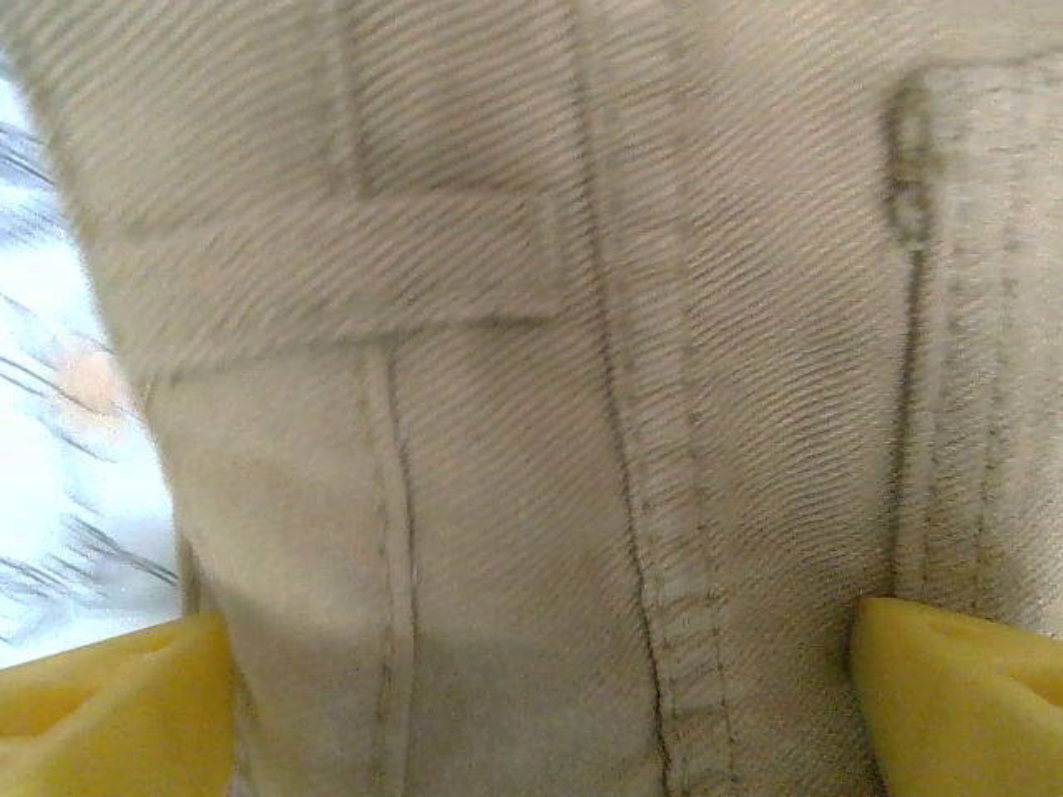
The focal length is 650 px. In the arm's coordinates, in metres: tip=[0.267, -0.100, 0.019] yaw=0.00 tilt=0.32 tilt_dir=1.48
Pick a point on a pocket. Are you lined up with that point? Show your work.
Pocket: pixel (980, 128)
Going straight down, the gripper lands at: (549, 636)
Gap right in the image: about 0.055 m
Gap up in the image: about 0.068 m
Image right, in the arm's axes = (cos(yaw), sin(yaw)) = (cos(0.00), sin(0.00)) = (1.000, 0.000)
Image up, in the arm's axes = (-sin(yaw), cos(yaw)) = (0.000, 1.000)
Move = gap right * image right + gap up * image up = 0.055 * (1.000, 0.000) + 0.068 * (0.000, 1.000) = (0.055, 0.068) m
Goal = tip + move = (0.267, -0.100) + (0.055, 0.068) = (0.322, -0.032) m
Length of the move = sqrt(0.055^2 + 0.068^2) = 0.087 m
Lined up (within 0.02 m)? 0.087 >= 0.02, so no
